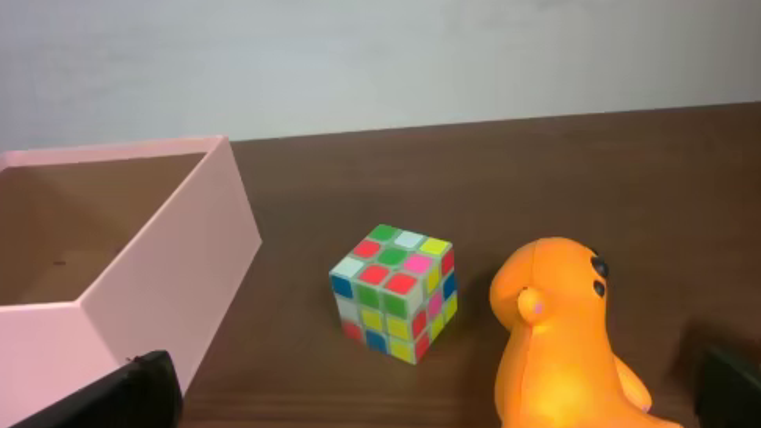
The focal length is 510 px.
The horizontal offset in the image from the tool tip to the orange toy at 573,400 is 0.064 m to the right.
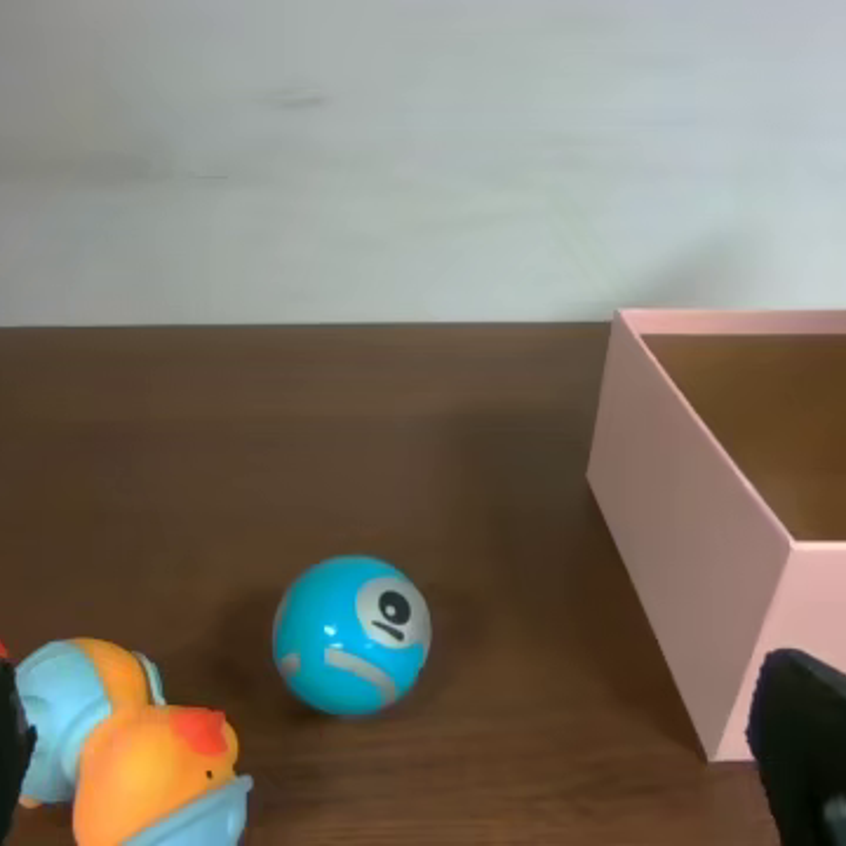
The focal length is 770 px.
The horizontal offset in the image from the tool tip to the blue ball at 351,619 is 0.015 m to the left.
